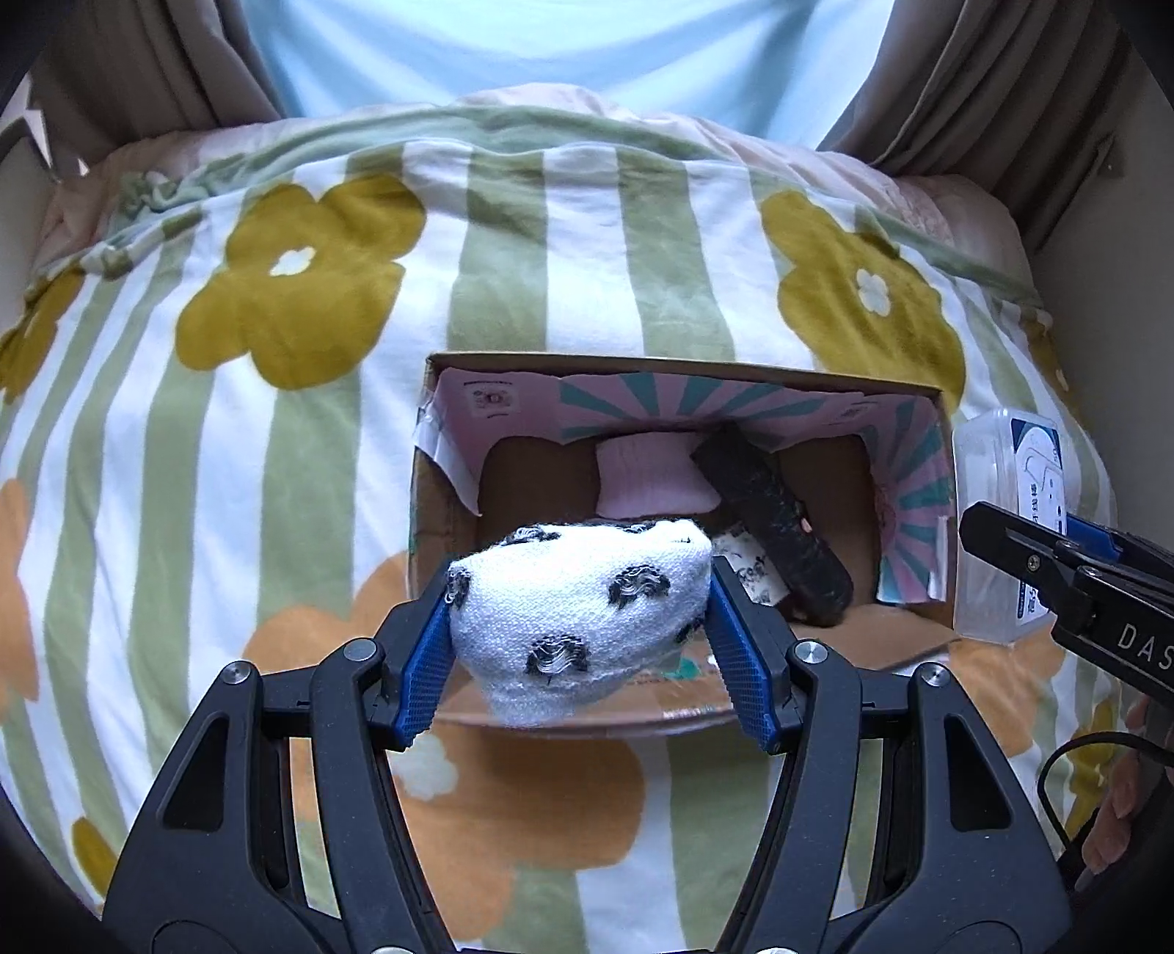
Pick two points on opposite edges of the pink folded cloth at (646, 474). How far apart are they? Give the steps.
Physical size ≈ 6.2 cm
Edge pixels: (600, 477), (699, 472)
Size in pixels = √((699 − 600)² + (477 − 472)²) = 99 px
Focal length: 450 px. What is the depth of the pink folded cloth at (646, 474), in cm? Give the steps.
Depth = focal length × physical size / size in pixels = 450 × 6.2 / 99 = 28.2 cm
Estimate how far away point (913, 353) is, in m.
0.371
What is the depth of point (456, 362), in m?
0.214
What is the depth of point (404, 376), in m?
0.306
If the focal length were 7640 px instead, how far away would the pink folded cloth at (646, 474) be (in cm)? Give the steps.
Depth = focal length × physical size / size in pixels = 7640 × 6.2 / 99 = 478.5 cm
